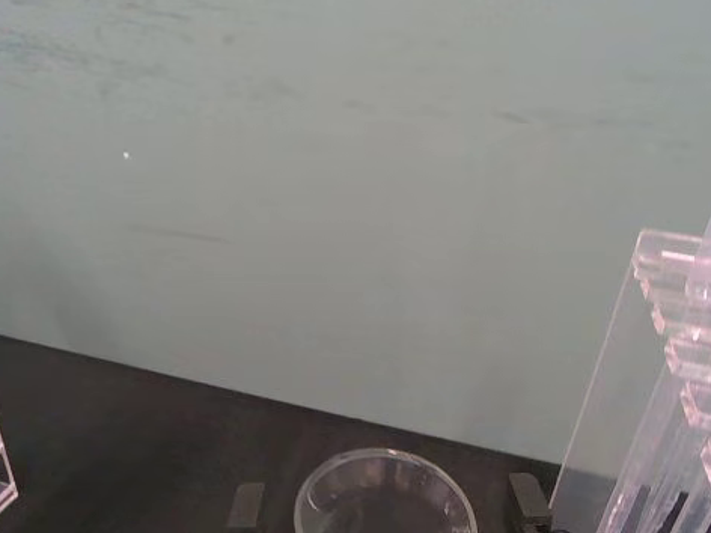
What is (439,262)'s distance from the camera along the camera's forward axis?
0.634m

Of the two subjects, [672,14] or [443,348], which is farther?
[443,348]

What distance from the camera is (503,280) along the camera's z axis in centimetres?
62.2

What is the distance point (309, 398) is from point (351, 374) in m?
0.077

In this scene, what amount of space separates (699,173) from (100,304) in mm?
711

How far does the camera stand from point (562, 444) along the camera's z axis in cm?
71.0

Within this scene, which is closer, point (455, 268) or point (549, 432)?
point (455, 268)

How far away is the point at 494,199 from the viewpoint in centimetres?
58.3

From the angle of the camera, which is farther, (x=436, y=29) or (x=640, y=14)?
(x=436, y=29)

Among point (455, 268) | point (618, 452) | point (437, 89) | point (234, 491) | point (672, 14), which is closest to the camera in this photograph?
point (234, 491)

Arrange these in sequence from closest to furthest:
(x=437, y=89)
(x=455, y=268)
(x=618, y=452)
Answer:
(x=437, y=89)
(x=455, y=268)
(x=618, y=452)

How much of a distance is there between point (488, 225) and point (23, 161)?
0.552m

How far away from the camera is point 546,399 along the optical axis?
0.681 m

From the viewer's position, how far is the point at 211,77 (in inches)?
23.91

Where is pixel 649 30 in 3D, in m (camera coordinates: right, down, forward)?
(0.239, -0.191, 0.484)

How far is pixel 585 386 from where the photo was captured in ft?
2.160

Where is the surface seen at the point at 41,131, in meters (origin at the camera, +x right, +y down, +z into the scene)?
(-0.362, -0.155, 0.691)

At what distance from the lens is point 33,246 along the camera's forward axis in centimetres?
77.4

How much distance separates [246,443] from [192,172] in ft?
1.271

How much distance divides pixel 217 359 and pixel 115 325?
15.0cm

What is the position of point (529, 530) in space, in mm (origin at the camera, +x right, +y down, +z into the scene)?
(41, 63, 137)

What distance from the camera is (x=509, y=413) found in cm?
70.6

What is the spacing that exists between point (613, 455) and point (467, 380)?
19.6cm
